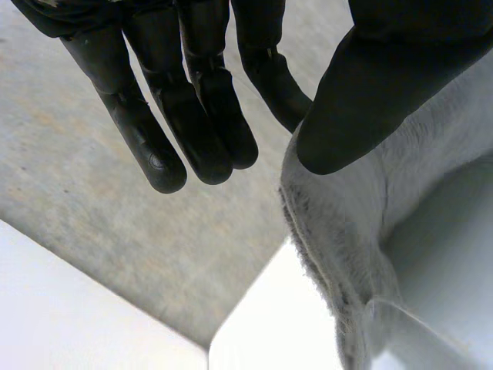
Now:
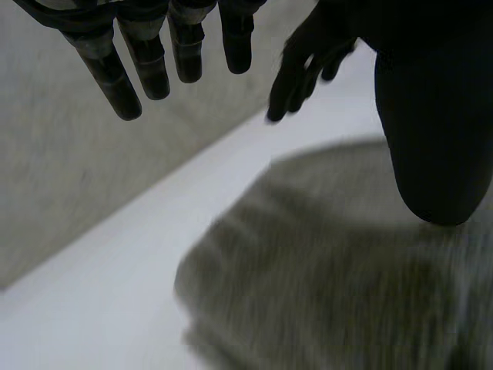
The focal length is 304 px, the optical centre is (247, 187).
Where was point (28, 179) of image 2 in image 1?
[225, 222]
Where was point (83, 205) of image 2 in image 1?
[267, 232]
